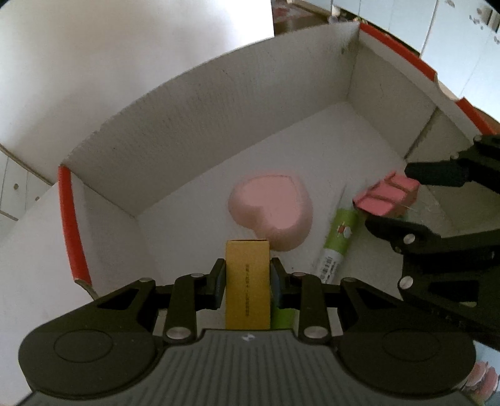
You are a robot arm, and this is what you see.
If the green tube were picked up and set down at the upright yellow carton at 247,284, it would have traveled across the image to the left.
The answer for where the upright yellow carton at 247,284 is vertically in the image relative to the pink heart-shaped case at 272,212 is down.
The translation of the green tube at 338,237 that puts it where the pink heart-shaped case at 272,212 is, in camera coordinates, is 5.1 centimetres to the left, 1.9 centimetres up and 0.7 centimetres forward.
